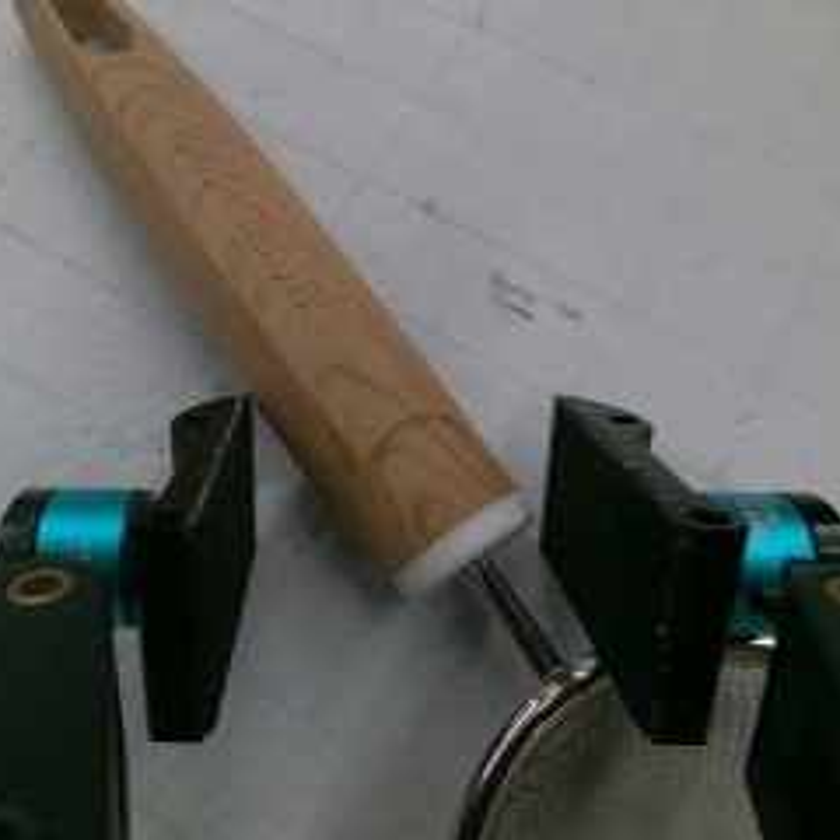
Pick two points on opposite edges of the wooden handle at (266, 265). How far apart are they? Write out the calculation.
Physical size ≈ 1.9 cm
Edge pixels: (204, 312), (316, 228)
Size in pixels = sqrt((316 - 204)^2 + (312 - 228)^2) = 140 px
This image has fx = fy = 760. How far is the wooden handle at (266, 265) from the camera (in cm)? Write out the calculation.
Depth = focal length * physical size / size in pixels = 760 * 1.9 / 140 = 10.3 cm
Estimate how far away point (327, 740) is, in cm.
10.0
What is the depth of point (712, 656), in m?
0.069
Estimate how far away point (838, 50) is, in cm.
13.8
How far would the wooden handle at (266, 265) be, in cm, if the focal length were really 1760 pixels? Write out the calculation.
Depth = focal length * physical size / size in pixels = 1760 * 1.9 / 140 = 23.9 cm
